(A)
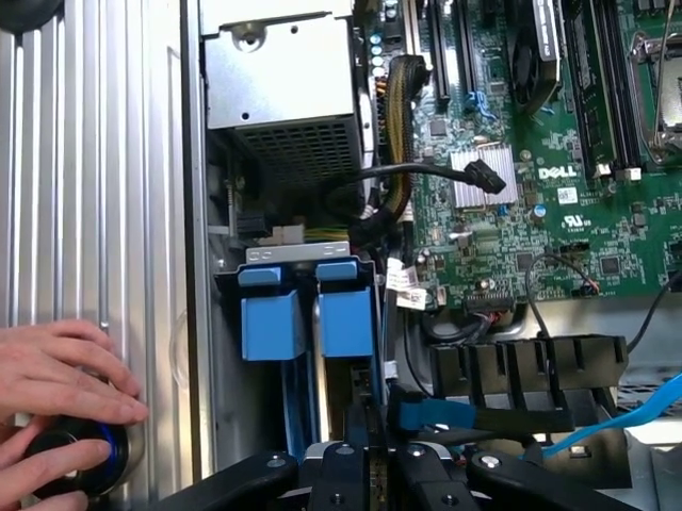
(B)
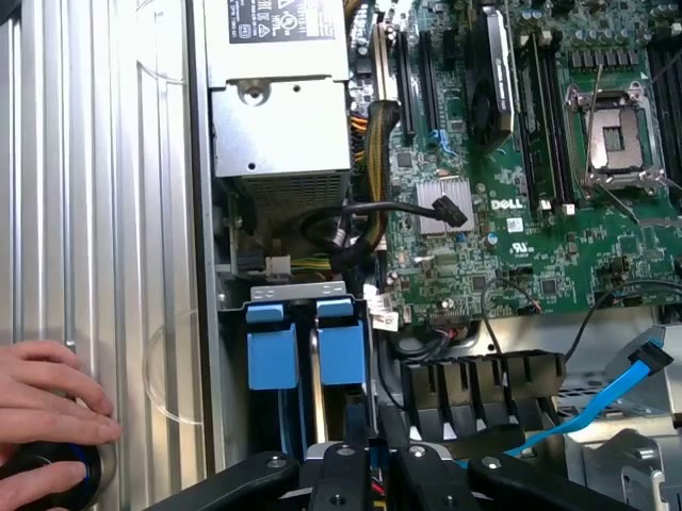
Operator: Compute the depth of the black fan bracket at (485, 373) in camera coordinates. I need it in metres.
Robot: 0.263 m
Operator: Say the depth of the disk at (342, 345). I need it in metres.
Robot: 0.198 m
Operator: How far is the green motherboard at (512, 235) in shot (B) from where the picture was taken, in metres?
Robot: 0.351 m
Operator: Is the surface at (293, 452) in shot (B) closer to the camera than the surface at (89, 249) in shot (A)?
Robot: yes
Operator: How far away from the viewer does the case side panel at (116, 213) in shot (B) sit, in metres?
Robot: 0.363 m
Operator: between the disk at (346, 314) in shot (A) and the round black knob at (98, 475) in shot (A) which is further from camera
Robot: the round black knob
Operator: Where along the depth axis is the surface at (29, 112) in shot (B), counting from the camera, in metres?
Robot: 0.367 m
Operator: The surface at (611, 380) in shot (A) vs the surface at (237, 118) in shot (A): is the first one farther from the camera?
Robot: yes
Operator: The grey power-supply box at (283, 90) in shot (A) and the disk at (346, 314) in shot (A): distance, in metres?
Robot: 0.099 m
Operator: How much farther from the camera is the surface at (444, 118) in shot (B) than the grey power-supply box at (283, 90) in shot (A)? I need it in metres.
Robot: 0.180 m
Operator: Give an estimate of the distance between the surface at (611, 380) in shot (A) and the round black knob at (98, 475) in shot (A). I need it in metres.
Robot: 0.344 m
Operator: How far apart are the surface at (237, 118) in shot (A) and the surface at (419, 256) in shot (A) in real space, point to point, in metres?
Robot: 0.174 m
